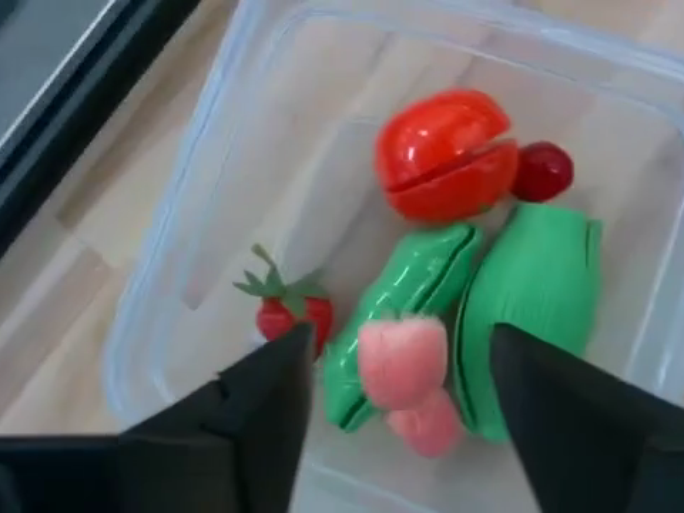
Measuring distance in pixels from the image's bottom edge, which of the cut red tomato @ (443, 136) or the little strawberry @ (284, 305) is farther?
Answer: the cut red tomato
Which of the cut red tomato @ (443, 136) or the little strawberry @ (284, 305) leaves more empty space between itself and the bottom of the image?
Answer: the cut red tomato
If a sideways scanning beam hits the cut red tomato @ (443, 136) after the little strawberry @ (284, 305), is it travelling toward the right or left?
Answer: right
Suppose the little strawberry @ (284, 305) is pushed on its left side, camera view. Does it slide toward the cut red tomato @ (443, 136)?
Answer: yes
